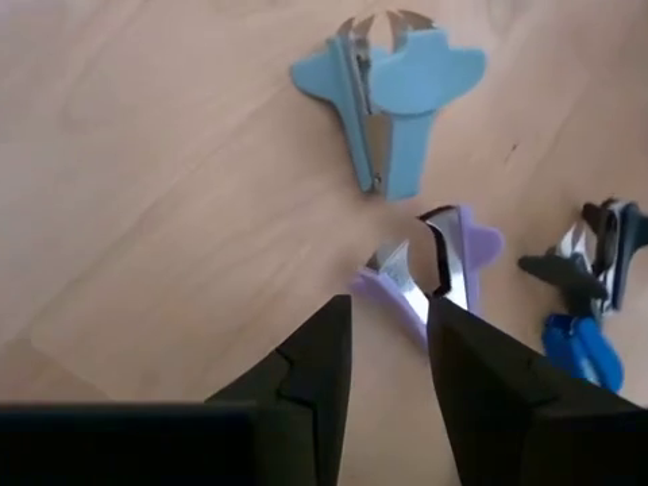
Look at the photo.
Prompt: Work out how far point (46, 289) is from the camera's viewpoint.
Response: 114mm

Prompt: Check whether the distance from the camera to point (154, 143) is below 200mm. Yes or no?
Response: yes

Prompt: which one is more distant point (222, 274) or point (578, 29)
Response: point (578, 29)

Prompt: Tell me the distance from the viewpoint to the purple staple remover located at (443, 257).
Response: 144mm

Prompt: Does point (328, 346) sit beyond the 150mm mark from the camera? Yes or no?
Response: no

